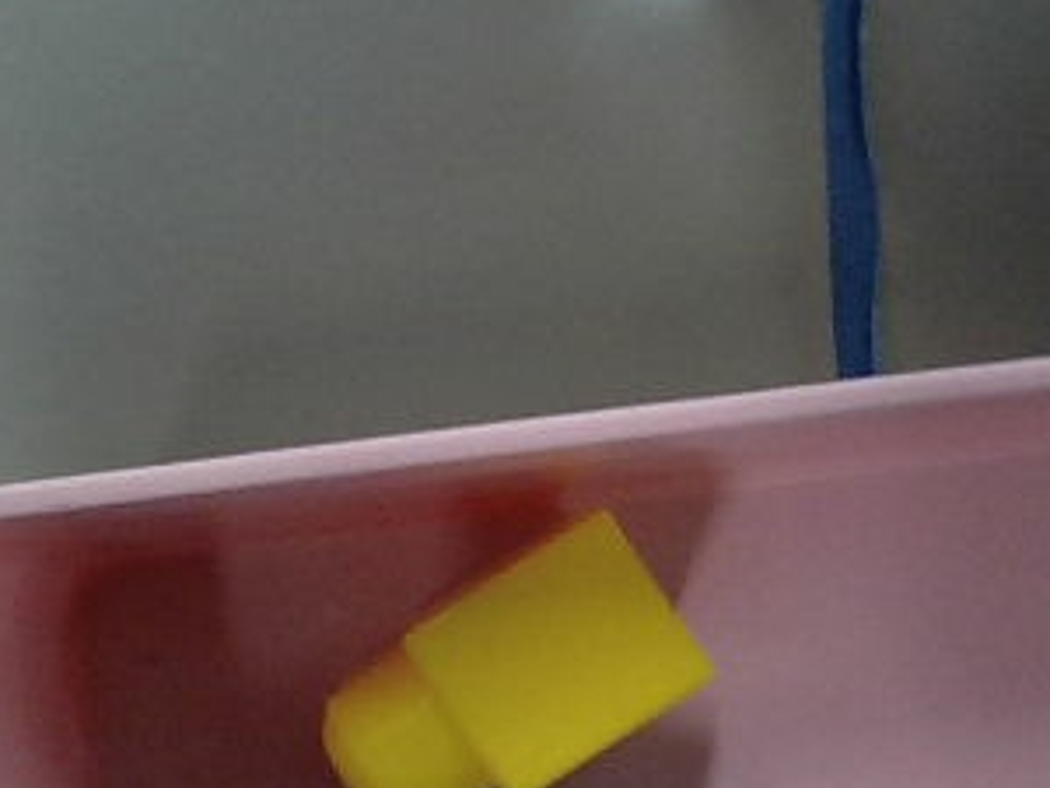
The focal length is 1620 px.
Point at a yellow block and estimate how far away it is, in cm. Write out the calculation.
Position in the image: (565, 649)
Endpoints: (451, 604), (562, 774)
Span in pixels = √((562 − 451)² + (774 − 604)²) = 203 px
True span ≈ 3.1 cm
Depth = focal length × true span ÷ span in pixels = 1620 × 3.1 ÷ 203 = 24.7 cm
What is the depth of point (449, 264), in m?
0.316
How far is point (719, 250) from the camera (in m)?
0.316
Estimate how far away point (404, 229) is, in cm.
31.6
